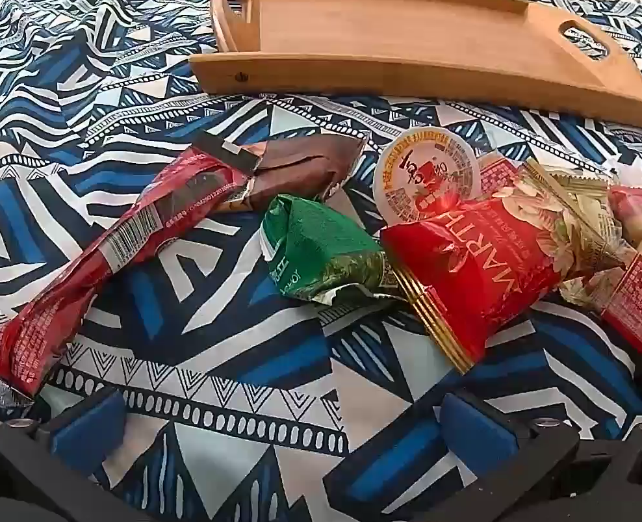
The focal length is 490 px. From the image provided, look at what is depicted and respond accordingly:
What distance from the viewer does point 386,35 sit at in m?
0.36

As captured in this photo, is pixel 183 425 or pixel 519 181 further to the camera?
pixel 519 181

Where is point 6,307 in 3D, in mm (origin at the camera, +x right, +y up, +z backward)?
(-113, -16, -149)

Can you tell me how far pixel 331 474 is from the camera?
134mm

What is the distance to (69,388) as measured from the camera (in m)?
0.14

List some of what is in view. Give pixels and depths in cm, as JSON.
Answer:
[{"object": "green packet", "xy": [322, 257], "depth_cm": 15.5}, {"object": "brown bar", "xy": [290, 169], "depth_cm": 20.3}, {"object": "round jelly cup", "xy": [426, 173], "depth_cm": 19.9}, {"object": "red Martha bag", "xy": [491, 264], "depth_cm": 15.4}, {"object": "long red stick pack", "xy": [82, 270], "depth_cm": 14.8}, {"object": "empty wooden tray", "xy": [407, 43], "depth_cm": 35.6}]

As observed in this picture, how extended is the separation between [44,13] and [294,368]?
1.663 feet

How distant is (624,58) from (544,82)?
147 millimetres

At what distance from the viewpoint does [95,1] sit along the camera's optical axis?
0.42 metres

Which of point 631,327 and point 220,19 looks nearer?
point 631,327

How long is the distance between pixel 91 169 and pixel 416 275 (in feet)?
0.52

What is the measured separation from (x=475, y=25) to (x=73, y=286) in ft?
1.41

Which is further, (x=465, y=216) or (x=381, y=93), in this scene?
(x=381, y=93)

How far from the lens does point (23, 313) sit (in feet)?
0.43

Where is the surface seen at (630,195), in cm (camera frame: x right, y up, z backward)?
(15.7, 3.4, -20.8)

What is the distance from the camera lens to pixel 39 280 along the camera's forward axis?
0.17 metres

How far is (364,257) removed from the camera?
160mm

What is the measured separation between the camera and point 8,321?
0.472 ft
